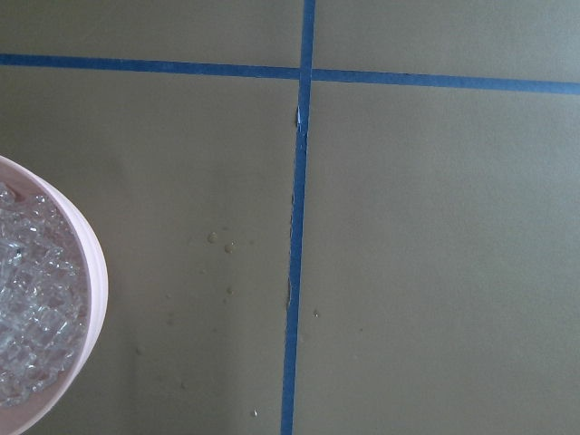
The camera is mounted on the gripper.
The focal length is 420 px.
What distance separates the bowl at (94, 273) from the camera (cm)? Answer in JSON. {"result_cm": 28.5}
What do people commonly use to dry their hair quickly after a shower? A hair dryer
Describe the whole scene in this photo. The view looks down on a brownish-grey tiled surface with blue lines between the tiles. At the left edge is part of a pale pink round container filled with small clear pieces. A few small drops or specks are scattered on the tiles.
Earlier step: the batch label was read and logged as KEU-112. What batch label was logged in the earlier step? The batch label logged was KEU-112.
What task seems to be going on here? It may be scooping or handling the clear pieces in the container, but no action is plainly visible.
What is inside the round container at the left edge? A pile of small, clear, shiny pieces is in the container.
